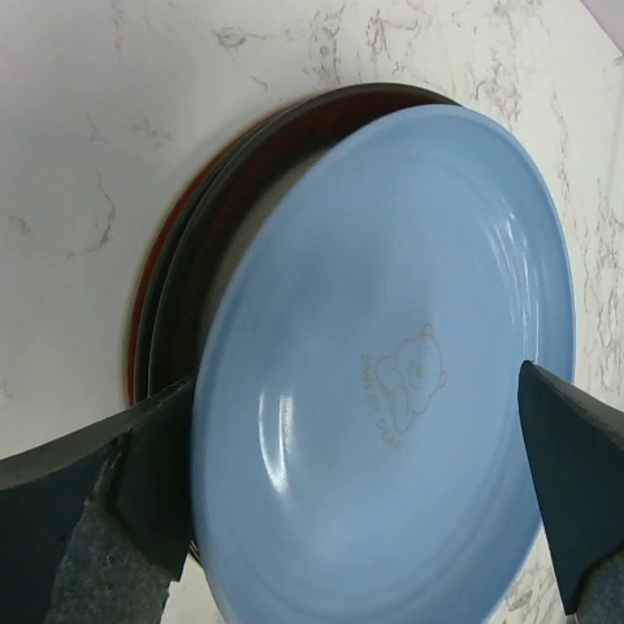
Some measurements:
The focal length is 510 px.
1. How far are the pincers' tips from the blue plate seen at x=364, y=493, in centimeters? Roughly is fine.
7 centimetres away.
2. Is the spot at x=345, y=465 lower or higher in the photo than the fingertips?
In the photo, the spot at x=345, y=465 appears lower than the fingertips.
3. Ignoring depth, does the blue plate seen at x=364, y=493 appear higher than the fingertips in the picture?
No.
